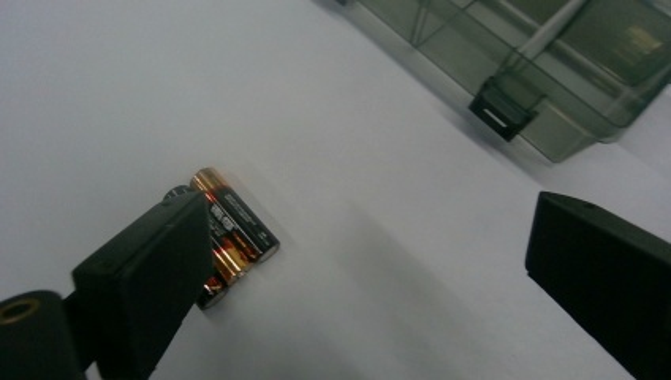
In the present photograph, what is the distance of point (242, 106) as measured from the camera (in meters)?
0.182

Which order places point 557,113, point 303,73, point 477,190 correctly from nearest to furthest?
point 557,113
point 477,190
point 303,73

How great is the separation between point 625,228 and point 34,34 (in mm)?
285

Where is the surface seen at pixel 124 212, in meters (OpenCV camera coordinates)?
(-0.101, 0.011, 0.165)

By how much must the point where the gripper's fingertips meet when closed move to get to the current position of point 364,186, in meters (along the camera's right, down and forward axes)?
(0.006, -0.008, 0.055)

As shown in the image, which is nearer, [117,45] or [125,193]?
[125,193]

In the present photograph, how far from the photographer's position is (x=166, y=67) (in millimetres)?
190

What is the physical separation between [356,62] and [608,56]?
0.440ft

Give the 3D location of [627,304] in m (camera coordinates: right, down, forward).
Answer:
(0.059, 0.023, 0.068)

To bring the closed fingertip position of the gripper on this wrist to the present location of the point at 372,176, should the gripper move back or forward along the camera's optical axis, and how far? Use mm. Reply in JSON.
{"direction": "forward", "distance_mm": 57}

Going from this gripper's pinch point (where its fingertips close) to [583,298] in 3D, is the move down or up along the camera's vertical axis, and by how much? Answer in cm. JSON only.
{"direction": "down", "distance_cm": 1.8}

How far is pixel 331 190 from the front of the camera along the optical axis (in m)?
0.167

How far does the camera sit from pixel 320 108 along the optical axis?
0.594 ft

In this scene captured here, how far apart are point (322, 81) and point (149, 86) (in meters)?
0.094

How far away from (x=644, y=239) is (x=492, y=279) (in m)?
0.091

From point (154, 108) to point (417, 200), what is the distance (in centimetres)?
14.5

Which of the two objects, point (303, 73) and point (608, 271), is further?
point (303, 73)

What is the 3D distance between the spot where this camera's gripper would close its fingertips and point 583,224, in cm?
5.9

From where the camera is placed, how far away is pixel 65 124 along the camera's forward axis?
0.180 m

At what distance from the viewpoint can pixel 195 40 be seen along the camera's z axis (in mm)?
195

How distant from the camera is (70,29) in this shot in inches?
7.83

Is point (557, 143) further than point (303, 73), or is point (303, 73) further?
point (303, 73)

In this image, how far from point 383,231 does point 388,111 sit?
64 millimetres

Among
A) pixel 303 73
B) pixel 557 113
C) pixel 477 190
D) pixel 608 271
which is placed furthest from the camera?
pixel 303 73

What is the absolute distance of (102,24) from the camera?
0.200m

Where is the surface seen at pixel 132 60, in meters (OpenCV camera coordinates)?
(-0.114, -0.072, 0.192)

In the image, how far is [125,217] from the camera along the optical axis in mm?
164
